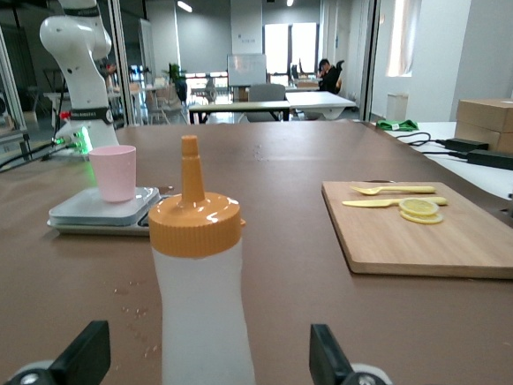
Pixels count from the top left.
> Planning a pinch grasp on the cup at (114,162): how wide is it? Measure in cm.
Just about 6.3 cm.
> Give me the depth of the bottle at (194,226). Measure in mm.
Around 176 mm.
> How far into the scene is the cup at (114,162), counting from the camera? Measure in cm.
Close to 53.2 cm.
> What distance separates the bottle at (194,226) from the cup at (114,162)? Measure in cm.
Roughly 40.1 cm in a straight line.
